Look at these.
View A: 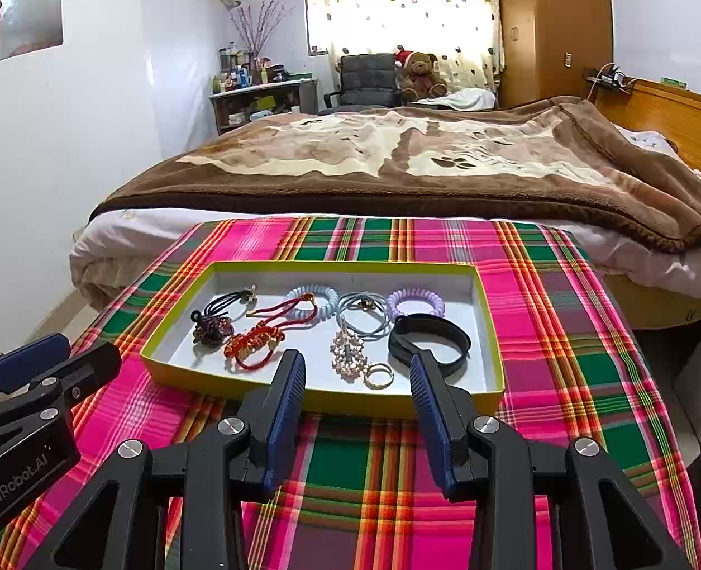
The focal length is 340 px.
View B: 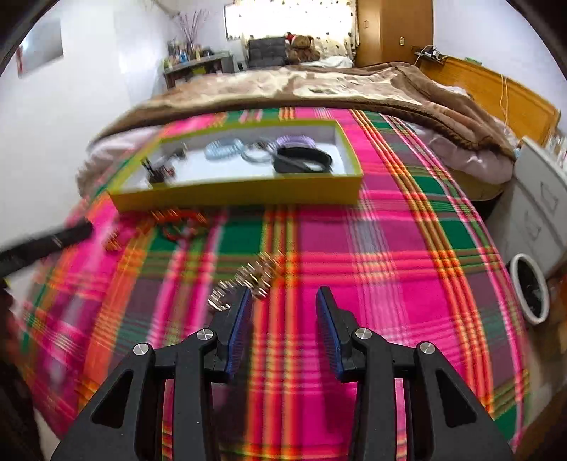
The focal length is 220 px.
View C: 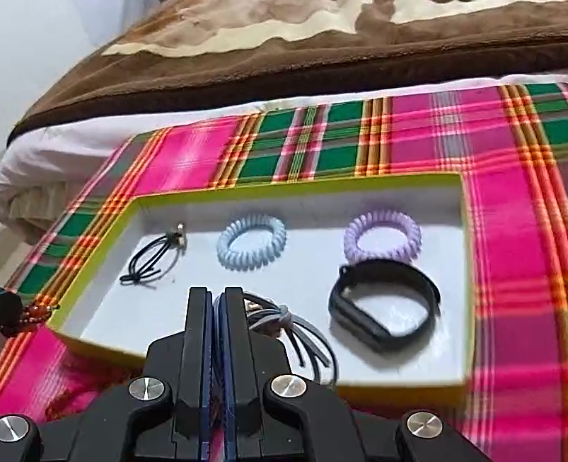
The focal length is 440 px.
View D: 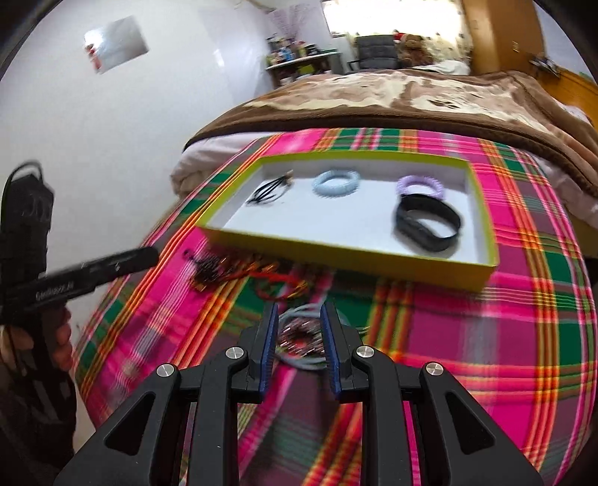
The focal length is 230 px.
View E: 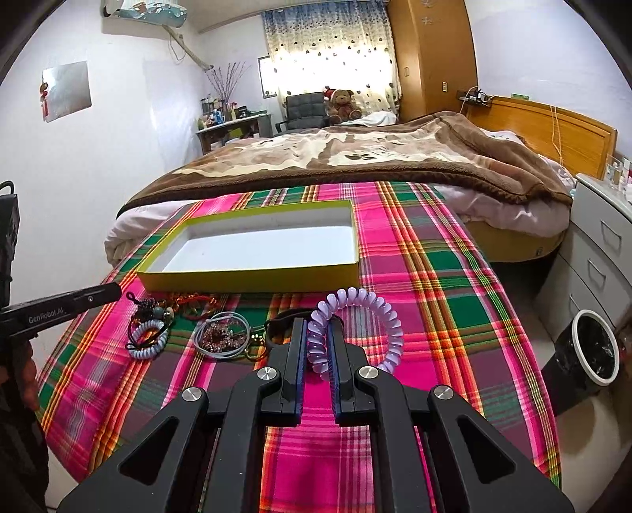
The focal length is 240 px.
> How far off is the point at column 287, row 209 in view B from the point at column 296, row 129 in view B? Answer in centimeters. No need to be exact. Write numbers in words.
fifteen centimetres
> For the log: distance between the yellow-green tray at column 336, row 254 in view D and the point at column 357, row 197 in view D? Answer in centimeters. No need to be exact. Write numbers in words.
ten centimetres
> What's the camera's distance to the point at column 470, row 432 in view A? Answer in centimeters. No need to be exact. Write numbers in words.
eight centimetres
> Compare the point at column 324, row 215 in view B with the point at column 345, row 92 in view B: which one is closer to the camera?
the point at column 324, row 215 in view B
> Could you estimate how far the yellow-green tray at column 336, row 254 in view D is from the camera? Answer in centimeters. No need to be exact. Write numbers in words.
seventeen centimetres
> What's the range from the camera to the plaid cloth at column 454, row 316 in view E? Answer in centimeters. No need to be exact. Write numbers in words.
nineteen centimetres
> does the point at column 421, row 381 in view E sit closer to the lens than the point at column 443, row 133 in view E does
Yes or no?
yes
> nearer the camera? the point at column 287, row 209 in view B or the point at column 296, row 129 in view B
the point at column 287, row 209 in view B
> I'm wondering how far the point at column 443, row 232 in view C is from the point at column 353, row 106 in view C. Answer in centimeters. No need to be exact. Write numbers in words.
twenty centimetres
